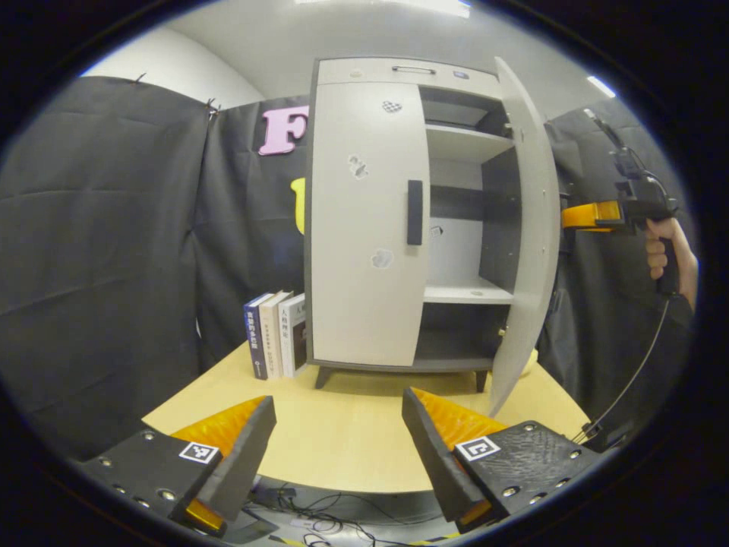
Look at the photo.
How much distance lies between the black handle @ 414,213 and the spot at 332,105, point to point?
Going straight from the black handle @ 414,213 to the spot at 332,105 covers 38.4 centimetres.
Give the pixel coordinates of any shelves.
465,291
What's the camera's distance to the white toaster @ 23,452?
This photo doesn't show any white toaster.
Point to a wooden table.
344,433
